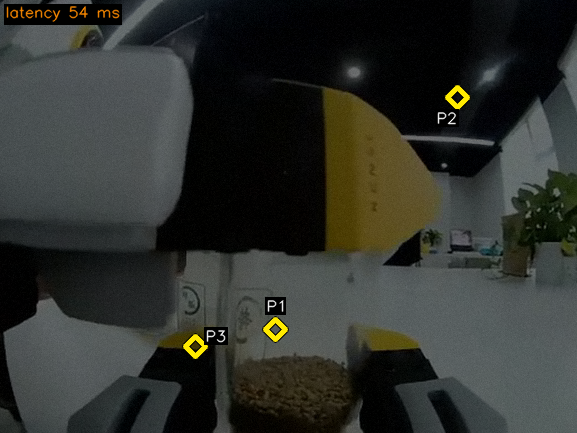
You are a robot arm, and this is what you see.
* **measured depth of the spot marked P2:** 247 cm
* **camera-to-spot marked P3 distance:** 8 cm
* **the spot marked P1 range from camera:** 7 cm
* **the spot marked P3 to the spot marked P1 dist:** 4 cm
